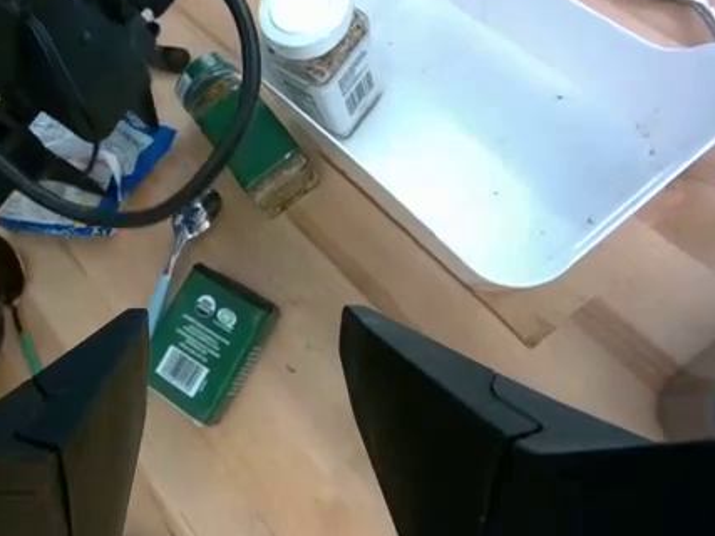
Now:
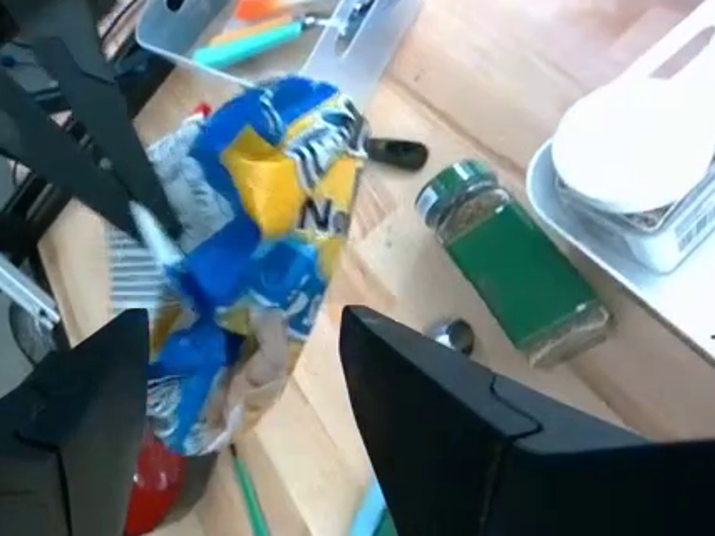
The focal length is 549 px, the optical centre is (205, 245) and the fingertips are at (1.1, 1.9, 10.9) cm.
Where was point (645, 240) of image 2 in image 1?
[322, 91]
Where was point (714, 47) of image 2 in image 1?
out of view
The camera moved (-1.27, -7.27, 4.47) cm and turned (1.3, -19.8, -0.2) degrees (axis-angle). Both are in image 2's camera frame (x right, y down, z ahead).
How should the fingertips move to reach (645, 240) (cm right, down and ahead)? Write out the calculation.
In image 1: (322, 91)
Lens distortion: small
With the camera's turn undone = (322, 91) rotated by (-1.3, 19.8, 0.2) degrees = (545, 83)
Parallax in y = 83 - 240 = -157 px
Pixels from centre = 83 - 245 = -162 px
Depth = (focal length · move down - pixels from centre · move ahead) / parallax = (549 · (-7.27) - (-162) · 4.47) / (-157) = (-3991.23 - (-724.14)) / (-157) = -3267.09 / (-157) = 20.8 cm
Right of the camera ≈ 16.9 cm
Down from the camera ≈ -0.2 cm
From the fingertips = (right, down, depth) - fingertips = (16.9, -0.2, 20.8) - (1.1, 1.9, 10.9) = (15.8, -2.1, 9.9) cm
Between the fingers? no
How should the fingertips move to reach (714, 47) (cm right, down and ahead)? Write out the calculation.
In image 1: out of view, so can't triangulate
Estimated depth ≈ 22.8 cm
Right of the camera ≈ 21.4 cm
Down from the camera ≈ -8.3 cm
From the fingertips = (right, down, depth) - fingertips = (21.4, -8.3, 22.8) - (1.1, 1.9, 10.9) = (20.3, -10.2, 11.9) cm
Between the fingers? no
